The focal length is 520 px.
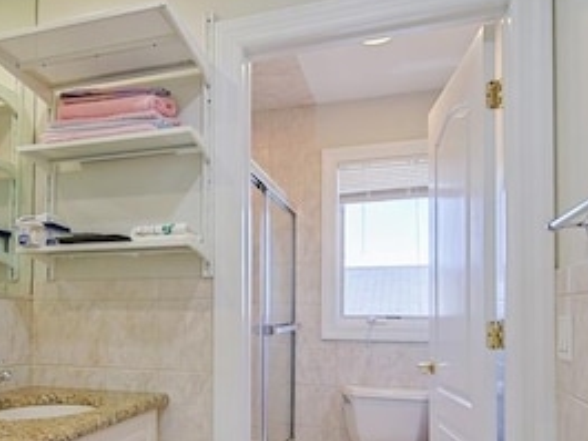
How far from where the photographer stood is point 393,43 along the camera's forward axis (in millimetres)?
2962

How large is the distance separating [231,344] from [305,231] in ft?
5.87

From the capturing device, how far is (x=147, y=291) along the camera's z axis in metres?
1.81

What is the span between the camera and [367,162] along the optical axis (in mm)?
3494

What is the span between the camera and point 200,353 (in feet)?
5.76

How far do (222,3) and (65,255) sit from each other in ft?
3.52

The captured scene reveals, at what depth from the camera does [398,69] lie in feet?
10.6

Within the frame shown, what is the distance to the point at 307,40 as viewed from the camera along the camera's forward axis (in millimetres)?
1917

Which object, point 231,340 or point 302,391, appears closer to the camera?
point 231,340

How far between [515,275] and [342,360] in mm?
1729

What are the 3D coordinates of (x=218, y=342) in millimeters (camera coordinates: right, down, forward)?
(-271, 425, 1744)

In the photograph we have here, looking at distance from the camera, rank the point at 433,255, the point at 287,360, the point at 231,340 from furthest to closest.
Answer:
1. the point at 287,360
2. the point at 433,255
3. the point at 231,340

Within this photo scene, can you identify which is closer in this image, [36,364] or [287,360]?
[36,364]

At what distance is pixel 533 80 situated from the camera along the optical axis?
1776 millimetres

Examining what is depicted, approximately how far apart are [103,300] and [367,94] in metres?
2.24

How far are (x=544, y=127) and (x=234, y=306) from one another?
1.03 m

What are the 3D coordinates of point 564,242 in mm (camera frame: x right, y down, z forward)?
(688, 84, 1648)

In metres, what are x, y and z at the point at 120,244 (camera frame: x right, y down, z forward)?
(-0.58, 0.08, 1.63)

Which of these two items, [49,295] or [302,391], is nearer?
[49,295]

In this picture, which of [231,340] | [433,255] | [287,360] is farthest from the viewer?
[287,360]

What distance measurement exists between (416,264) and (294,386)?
1034 mm

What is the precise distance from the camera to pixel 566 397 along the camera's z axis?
1.54 m

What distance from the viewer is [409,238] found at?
340 centimetres
